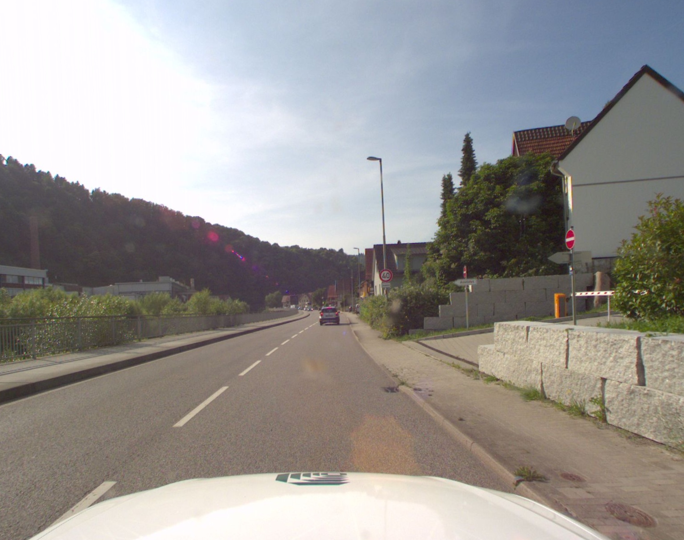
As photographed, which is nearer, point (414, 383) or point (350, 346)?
point (414, 383)

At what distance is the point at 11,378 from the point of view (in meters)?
8.34

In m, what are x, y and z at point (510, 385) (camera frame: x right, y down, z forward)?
(2.75, 1.89, 7.29)

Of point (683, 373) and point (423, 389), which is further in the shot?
point (423, 389)

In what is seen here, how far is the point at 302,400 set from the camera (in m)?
7.15

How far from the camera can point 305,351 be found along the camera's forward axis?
15.6 meters

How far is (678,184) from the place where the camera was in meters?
18.9

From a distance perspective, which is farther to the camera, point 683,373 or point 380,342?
point 380,342

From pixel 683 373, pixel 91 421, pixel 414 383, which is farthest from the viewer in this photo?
pixel 414 383

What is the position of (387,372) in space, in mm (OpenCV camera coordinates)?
(1050, 2395, 10202)

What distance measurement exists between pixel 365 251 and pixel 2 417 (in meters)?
72.3

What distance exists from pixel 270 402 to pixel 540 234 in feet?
54.1

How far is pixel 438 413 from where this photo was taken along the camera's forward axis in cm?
585

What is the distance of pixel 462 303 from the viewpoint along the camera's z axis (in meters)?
18.5

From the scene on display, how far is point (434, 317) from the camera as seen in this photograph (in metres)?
18.6

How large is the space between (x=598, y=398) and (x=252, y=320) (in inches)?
1635

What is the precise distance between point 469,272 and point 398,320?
4.45 meters

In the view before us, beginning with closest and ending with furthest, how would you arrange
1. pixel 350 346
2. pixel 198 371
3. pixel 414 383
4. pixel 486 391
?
pixel 486 391 < pixel 414 383 < pixel 198 371 < pixel 350 346

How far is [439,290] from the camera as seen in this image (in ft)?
63.7

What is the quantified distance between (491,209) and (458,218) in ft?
6.44

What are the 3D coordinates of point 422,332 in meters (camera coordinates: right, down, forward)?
(3.22, 2.58, 17.97)

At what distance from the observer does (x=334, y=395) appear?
753 cm

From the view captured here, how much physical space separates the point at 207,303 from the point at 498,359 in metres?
27.0
